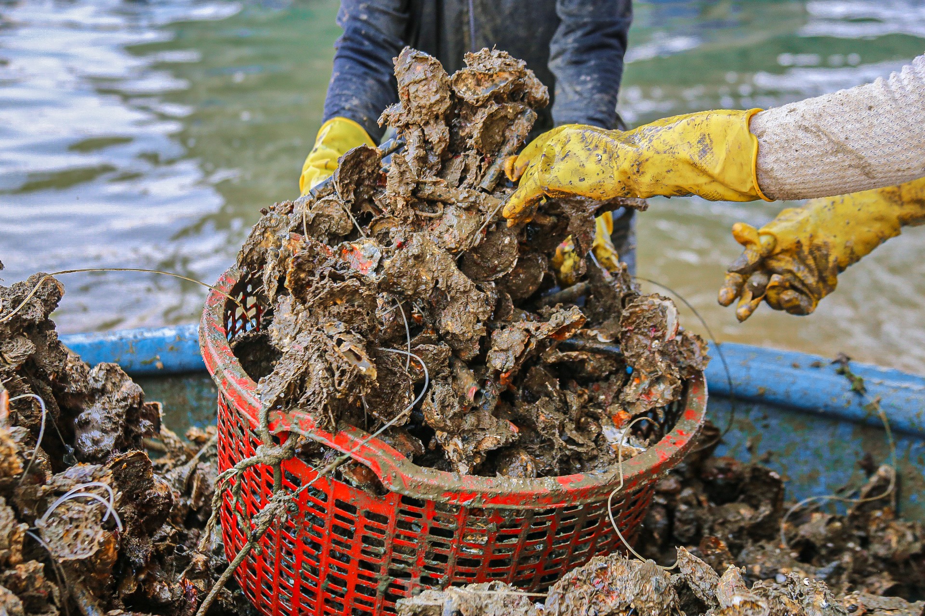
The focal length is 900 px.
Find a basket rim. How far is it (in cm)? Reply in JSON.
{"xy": [432, 478], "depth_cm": 74.1}
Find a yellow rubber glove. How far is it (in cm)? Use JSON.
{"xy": [642, 162], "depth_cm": 85.9}
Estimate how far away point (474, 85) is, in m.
0.929
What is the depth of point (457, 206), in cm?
90.6
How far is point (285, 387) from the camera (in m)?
0.750
